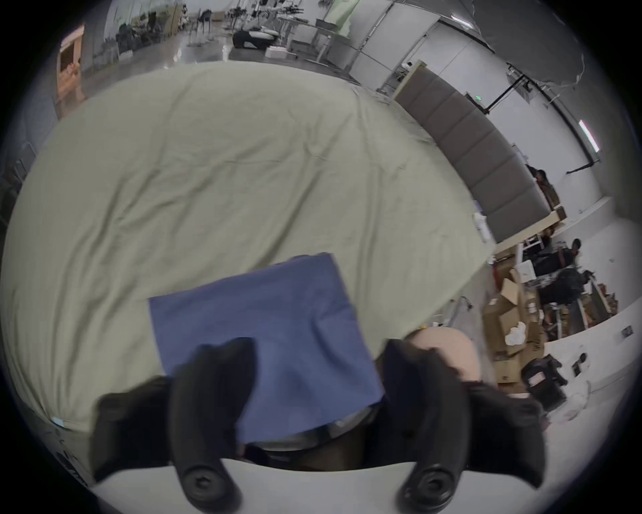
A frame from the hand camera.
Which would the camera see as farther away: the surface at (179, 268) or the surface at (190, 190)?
It's the surface at (190, 190).
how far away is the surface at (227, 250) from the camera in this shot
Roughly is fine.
Somewhere near 13 inches.
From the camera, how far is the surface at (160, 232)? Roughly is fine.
9 inches, roughly.
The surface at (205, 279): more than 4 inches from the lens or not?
Yes
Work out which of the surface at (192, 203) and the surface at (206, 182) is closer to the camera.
The surface at (192, 203) is in front.
